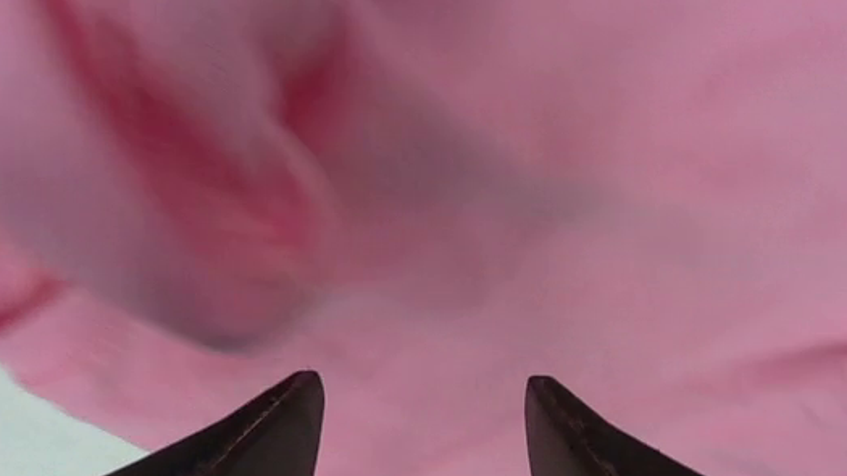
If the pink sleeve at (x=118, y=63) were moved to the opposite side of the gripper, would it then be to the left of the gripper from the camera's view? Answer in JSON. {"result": "no"}
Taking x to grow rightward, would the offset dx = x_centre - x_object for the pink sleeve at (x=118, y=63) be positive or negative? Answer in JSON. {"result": "positive"}
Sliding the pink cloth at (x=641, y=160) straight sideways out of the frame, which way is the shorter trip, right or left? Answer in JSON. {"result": "right"}
